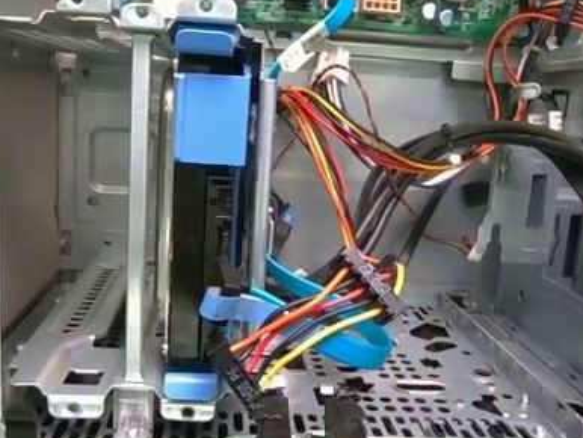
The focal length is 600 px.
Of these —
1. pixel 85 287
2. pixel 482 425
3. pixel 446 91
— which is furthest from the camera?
pixel 446 91

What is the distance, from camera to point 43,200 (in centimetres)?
29.6

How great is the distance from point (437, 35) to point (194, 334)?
219 mm

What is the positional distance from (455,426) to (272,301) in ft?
0.28

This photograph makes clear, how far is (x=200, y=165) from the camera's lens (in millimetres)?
183

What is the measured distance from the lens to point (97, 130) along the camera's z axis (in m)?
0.33

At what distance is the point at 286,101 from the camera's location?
296mm

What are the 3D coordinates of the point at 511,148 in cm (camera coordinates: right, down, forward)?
(10.7, -3.4, 29.4)

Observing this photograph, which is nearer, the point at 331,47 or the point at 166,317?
the point at 166,317

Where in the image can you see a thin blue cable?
(354, 349)

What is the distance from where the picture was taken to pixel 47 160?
301mm

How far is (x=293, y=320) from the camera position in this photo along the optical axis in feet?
0.66

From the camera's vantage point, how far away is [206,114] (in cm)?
17.6

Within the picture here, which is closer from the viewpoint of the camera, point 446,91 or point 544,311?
point 544,311

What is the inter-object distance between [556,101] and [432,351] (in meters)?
0.14

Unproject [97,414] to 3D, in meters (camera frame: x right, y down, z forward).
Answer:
(-0.062, 0.062, 0.189)

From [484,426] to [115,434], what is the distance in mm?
132

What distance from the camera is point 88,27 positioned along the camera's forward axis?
192 mm
